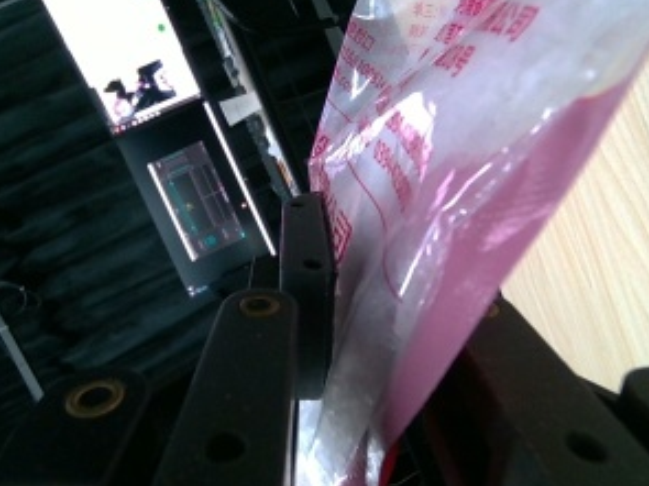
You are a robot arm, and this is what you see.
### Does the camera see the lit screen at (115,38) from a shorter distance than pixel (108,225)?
yes

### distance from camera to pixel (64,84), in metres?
The depth is 2.361 m.

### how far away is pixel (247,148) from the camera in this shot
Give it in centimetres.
Estimated at 184.0 cm.

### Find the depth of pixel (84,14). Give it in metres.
About 1.665 m from the camera.

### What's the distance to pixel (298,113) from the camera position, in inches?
Estimated at 80.9 in.

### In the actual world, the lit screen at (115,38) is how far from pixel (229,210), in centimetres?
Roughly 75.0 cm.

